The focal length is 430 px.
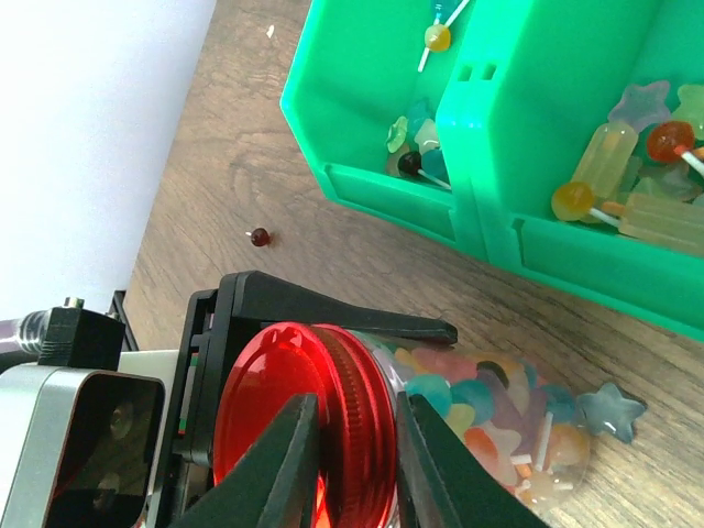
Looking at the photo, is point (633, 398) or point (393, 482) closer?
point (393, 482)

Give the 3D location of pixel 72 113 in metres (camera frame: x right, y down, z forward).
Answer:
(-0.370, -0.200, 0.565)

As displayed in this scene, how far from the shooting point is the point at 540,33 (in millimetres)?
130

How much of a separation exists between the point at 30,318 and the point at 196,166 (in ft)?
1.39

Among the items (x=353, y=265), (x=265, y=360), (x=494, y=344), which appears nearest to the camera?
(x=265, y=360)

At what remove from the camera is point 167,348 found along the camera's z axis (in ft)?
1.63

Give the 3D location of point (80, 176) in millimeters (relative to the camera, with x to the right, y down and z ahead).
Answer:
(-380, -124, 601)

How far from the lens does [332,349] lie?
0.10 metres

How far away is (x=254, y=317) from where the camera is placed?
157 millimetres

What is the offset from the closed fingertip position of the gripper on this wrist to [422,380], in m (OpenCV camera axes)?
(0.018, -0.003, 0.021)

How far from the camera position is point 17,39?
1.660ft

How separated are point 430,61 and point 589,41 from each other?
0.12 meters

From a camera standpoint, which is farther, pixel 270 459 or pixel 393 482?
pixel 393 482

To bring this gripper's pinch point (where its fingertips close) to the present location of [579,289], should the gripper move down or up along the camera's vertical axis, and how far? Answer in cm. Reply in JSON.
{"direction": "up", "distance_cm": 2.6}

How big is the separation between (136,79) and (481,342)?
1.978ft

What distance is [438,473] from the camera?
0.06 metres

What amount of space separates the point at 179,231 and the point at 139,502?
435 millimetres

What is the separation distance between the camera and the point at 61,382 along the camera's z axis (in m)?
0.10

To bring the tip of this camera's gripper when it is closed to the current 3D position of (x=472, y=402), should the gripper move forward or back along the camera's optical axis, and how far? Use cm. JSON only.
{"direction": "forward", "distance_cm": 2.9}

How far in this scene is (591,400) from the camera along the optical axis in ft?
0.55

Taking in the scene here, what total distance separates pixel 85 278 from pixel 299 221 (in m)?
0.50

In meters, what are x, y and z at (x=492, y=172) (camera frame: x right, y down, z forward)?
(0.046, -0.030, 0.138)

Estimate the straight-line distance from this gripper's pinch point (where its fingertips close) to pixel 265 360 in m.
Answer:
0.03

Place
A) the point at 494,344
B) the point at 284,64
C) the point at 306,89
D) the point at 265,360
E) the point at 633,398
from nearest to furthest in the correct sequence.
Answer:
the point at 265,360 < the point at 633,398 < the point at 494,344 < the point at 306,89 < the point at 284,64

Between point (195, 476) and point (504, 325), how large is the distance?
14.3cm

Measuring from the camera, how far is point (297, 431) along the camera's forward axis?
73mm

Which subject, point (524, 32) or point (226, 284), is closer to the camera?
point (524, 32)
